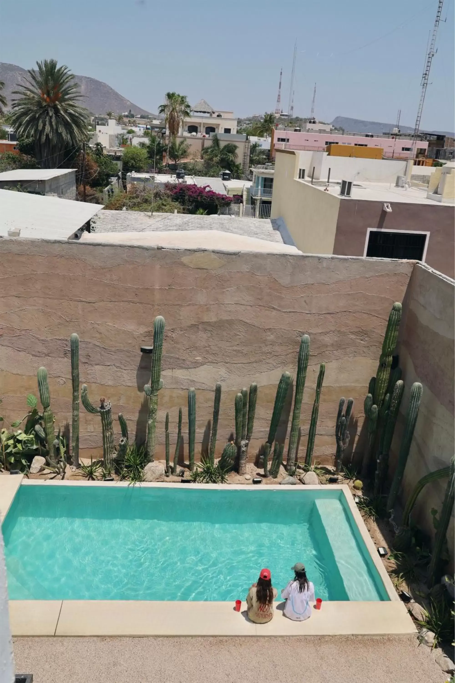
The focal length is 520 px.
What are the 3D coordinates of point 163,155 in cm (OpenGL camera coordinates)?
(-705, 2031, -5691)

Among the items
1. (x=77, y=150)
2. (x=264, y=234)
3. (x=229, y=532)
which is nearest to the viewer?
(x=229, y=532)

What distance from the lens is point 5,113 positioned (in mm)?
78188

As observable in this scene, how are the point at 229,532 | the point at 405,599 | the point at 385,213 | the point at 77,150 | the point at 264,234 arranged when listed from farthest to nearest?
1. the point at 77,150
2. the point at 264,234
3. the point at 385,213
4. the point at 229,532
5. the point at 405,599

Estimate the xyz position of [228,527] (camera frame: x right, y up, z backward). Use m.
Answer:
(0.02, -2.64, -7.40)

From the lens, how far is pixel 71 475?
7.97 m

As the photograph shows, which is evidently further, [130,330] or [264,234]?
[264,234]

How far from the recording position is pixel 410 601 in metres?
6.11

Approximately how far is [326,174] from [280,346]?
1344cm

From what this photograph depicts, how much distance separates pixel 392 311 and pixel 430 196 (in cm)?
748

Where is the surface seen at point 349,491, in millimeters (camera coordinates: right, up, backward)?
(1851, -2271, -7879)

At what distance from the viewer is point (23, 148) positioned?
126 feet

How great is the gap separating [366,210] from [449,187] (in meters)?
3.94

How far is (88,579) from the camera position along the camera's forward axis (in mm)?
6320

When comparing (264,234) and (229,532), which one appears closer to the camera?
(229,532)

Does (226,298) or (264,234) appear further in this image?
(264,234)

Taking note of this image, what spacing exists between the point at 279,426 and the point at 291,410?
338mm

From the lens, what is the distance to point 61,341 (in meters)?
7.77

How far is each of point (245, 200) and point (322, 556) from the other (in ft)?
105

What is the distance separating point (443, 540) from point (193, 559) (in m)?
3.07

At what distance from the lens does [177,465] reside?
8.38 m

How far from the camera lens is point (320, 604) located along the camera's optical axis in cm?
584

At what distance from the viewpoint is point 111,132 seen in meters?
70.9
